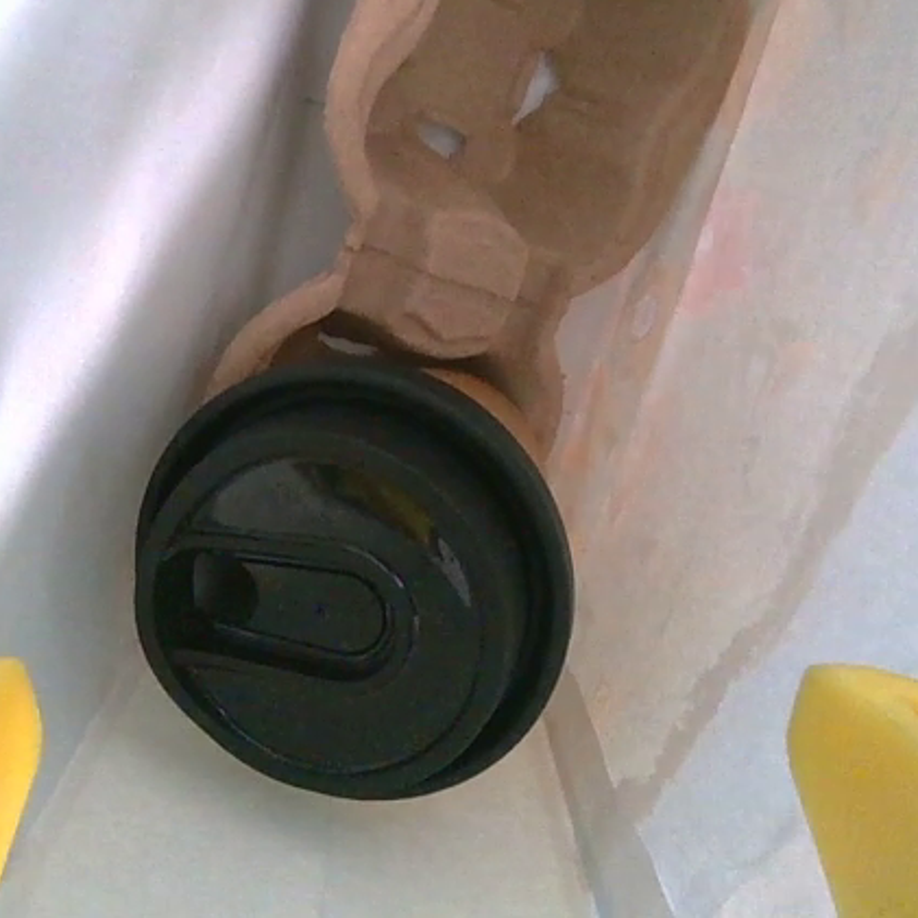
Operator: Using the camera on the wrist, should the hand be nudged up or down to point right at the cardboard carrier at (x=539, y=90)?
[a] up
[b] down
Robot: a
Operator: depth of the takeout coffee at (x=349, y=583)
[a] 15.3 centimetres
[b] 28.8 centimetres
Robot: a
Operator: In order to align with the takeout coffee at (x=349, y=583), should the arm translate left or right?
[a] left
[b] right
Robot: a
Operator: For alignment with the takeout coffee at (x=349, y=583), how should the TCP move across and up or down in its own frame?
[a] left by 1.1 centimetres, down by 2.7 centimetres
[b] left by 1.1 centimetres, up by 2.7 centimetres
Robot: a
